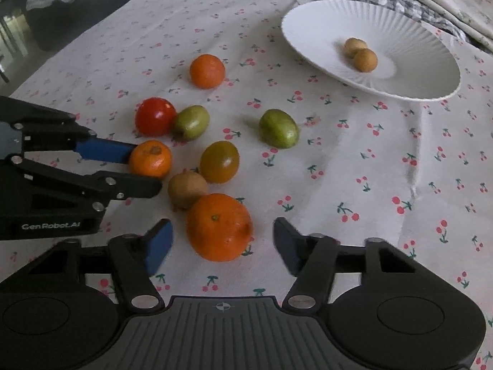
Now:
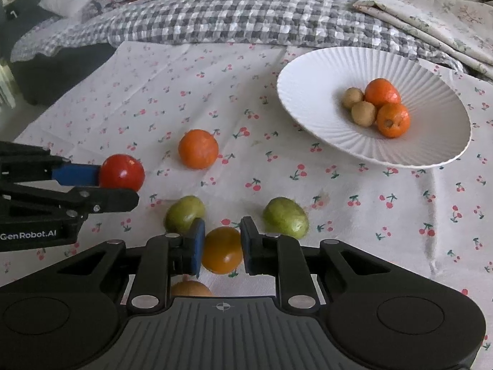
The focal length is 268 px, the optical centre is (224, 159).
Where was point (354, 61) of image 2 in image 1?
[358, 14]
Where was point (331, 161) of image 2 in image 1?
[326, 91]
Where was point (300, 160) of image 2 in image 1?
[297, 88]
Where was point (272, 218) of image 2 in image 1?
[267, 125]
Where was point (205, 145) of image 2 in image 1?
[213, 66]
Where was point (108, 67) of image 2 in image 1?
[127, 9]
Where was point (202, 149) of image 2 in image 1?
[210, 70]
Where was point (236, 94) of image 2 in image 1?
[245, 32]
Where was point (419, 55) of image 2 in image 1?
[423, 18]
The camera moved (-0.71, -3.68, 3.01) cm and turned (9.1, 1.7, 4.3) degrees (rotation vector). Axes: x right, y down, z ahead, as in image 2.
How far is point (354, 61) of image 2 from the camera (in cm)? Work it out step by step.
Match in image 1: (358, 14)
Lens distortion: too large to triangulate
Estimated depth ≈ 29.8 cm
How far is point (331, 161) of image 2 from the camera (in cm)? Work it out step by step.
Match in image 1: (326, 91)
Lens distortion: too large to triangulate
Estimated depth ≈ 23.0 cm
